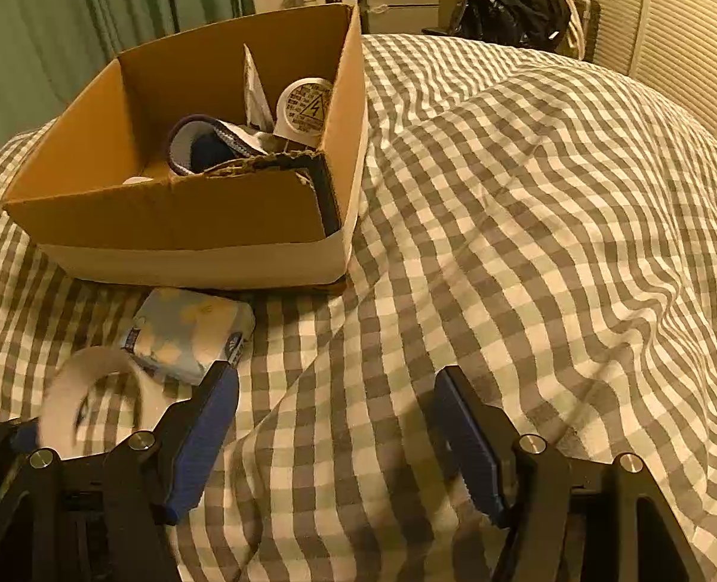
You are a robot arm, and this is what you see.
I want the one farther from the camera, the spot at [341, 288] or the spot at [145, 476].
Options: the spot at [341, 288] | the spot at [145, 476]
the spot at [341, 288]
Work out whether the spot at [408, 227] or the spot at [371, 328] is the more distant one.
Options: the spot at [371, 328] | the spot at [408, 227]
the spot at [408, 227]
What's the depth of the spot at [480, 274] in this frame?
Options: 28.9 centimeters | 9.3 centimeters | 16.4 centimeters
16.4 centimeters
How far into the scene is the spot at [225, 309], counting from the camera?
Options: 4.9 centimeters | 10.0 centimeters | 2.4 centimeters | 20.1 centimeters
20.1 centimeters
How far away from the viewer does the spot at [39, 201] sit?
Options: 24.2 centimeters | 14.0 centimeters
14.0 centimeters
Straight-line distance, the spot at [225, 309] to the spot at [371, 328]?
Options: 4.8 centimeters | 8.5 centimeters | 2.7 centimeters
8.5 centimeters
Tell me how far it is between the spot at [145, 476] and the spot at [39, 201].
Options: 27.8 centimeters | 45.1 centimeters | 17.2 centimeters
17.2 centimeters
